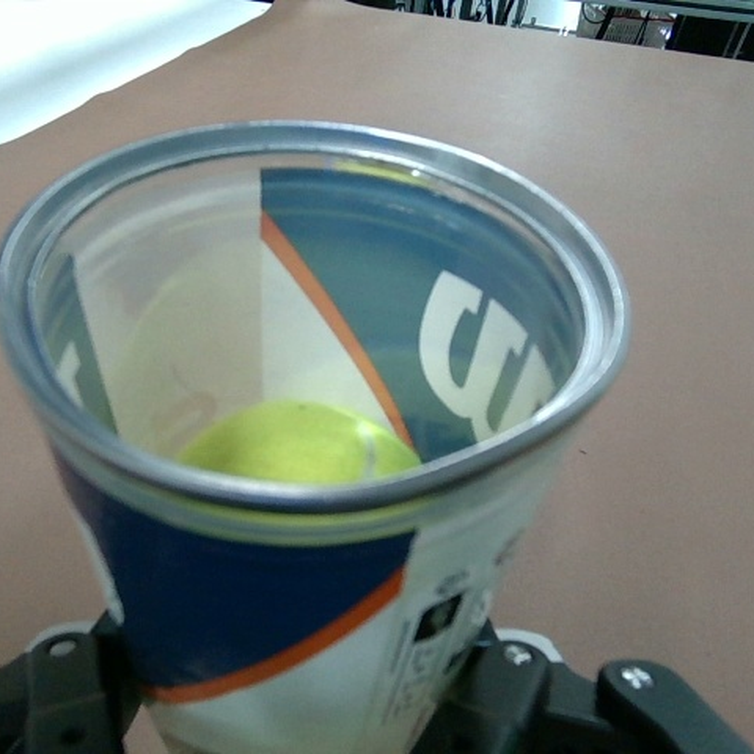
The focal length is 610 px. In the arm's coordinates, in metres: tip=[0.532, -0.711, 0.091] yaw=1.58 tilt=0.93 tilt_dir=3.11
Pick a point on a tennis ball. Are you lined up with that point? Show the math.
Tennis ball: at (280, 440)
Where the gripper would land, going straight down: (306, 730)
Error right in the image ≈ -0.008 m
Error up in the image ≈ 0.035 m
Image right, in the arm's axes = (cos(yaw), sin(yaw)) = (cos(1.58), sin(1.58)) = (-0.009, 1.000)
Image up, in the arm's axes = (-sin(yaw), cos(yaw)) = (-1.000, -0.009)
Move = error right × image right + error up × image up = -0.008 × (-0.009, 1.000) + 0.035 × (-1.000, -0.009) = (-0.035, -0.008) m
New position = tip + move = (0.532, -0.711) + (-0.035, -0.008) = (0.497, -0.719) m
Distance to move = √((-0.035)² + (-0.008)²) = 0.036 m
Lined up (within 0.02 m)? 0.036 ≥ 0.02, so no
